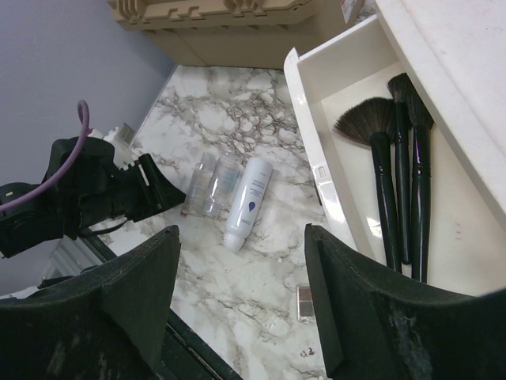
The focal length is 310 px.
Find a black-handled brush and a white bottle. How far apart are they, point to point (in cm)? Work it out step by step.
Black-handled brush: pixel (399, 83), depth ~ 28.4 cm
White bottle: pixel (248, 198), depth ~ 49.7 cm
Gap across the image ~ 18.1 cm
Depth gap = 49.7 - 28.4 = 21.3 cm
Distance = sqrt(gap across the image**2 + depth gap**2) = sqrt(18.1**2 + 21.3**2) = 28.0 cm
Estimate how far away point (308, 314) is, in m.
0.431
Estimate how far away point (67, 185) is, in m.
0.382
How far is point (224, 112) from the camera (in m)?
0.637
